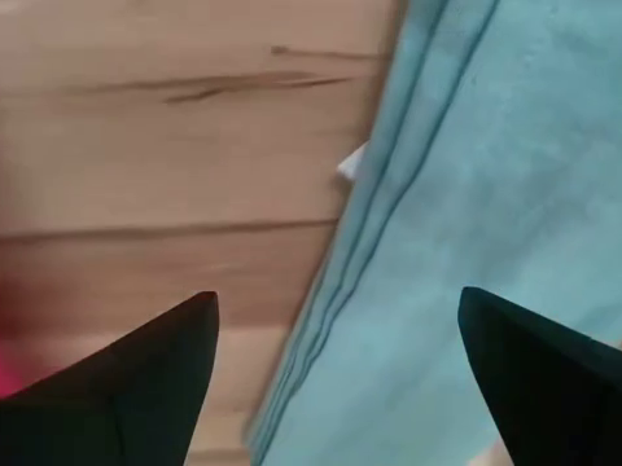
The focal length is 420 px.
[request] Check whether the distance from the camera to the spot at (329, 442) is below 3.4 inches.
[reply] no
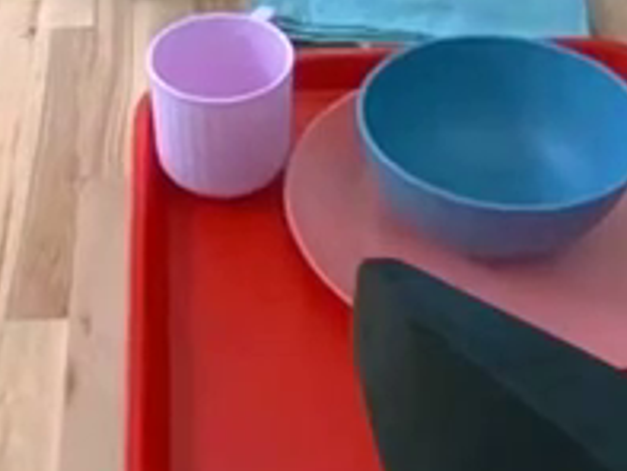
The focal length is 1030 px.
[request] Check whether the distance from the camera to the spot at (230, 380) is below 34 inches.
[reply] yes
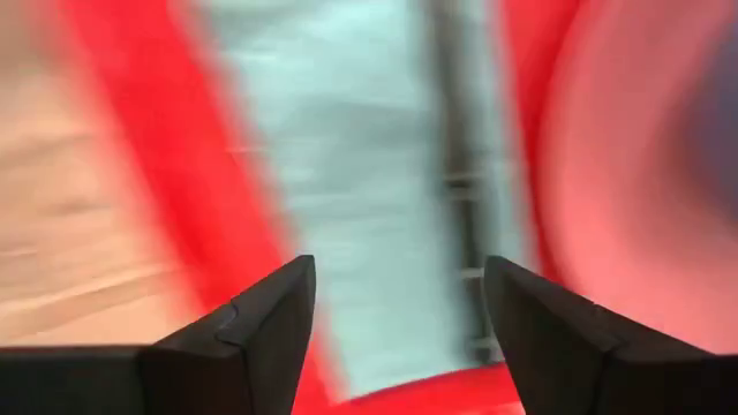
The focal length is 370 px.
[request] Check whether the distance from the camera to the spot at (657, 311) is below 20 inches.
[reply] yes
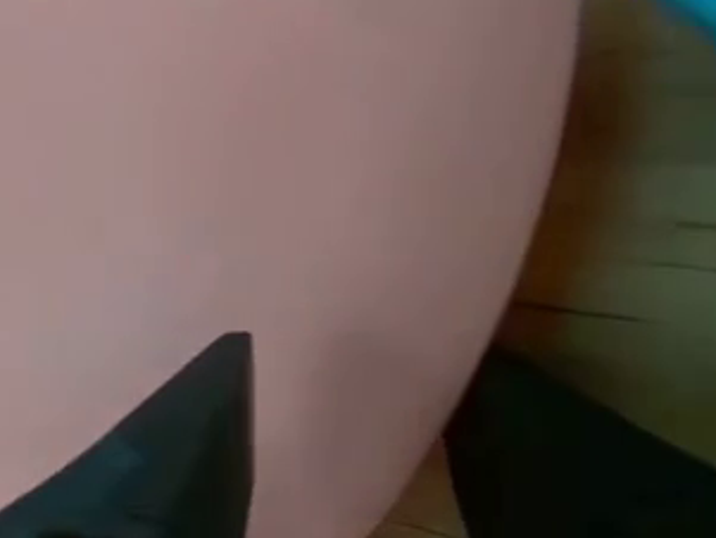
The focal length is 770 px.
[request] Check whether the distance from the camera to the spot at (15, 277) is below 10 inches.
[reply] yes
